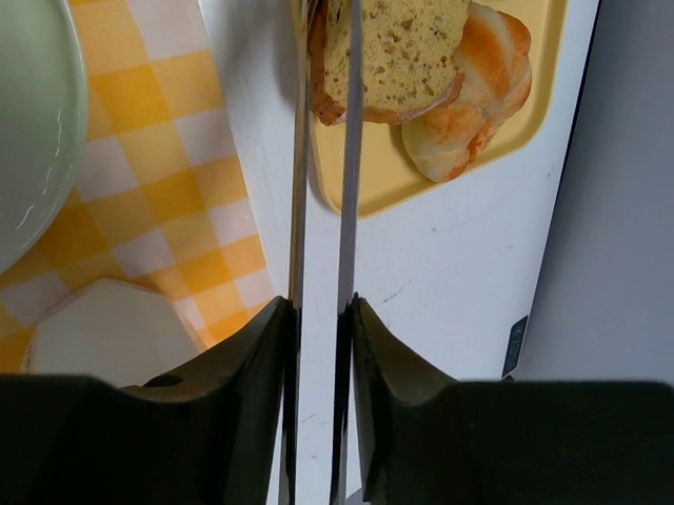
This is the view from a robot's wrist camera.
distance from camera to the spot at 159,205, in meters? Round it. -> About 0.21 meters from the camera.
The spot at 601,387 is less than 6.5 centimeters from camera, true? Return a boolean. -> true
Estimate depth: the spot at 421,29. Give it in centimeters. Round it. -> It's 20 centimeters away.
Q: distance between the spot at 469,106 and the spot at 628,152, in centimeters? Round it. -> About 25 centimeters apart.
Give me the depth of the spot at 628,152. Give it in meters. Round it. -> Estimated at 0.39 meters.
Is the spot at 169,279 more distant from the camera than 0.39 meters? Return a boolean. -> false
